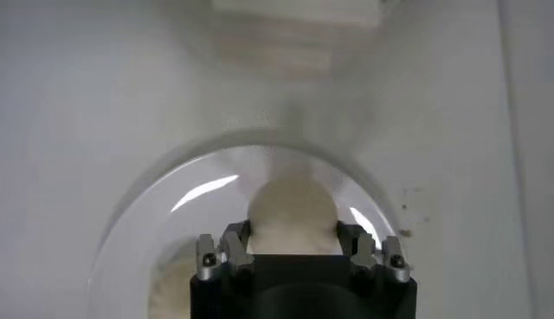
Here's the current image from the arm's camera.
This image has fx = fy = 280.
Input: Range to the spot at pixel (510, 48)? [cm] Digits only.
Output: 35.7
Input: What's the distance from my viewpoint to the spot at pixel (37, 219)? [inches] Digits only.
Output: 11.4
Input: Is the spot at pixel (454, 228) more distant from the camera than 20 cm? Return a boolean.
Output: true
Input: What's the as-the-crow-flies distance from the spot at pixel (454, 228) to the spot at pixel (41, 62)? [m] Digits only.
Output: 0.511
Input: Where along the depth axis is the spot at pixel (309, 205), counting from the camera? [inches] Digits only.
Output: 8.8
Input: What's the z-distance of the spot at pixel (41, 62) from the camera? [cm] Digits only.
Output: 30.8
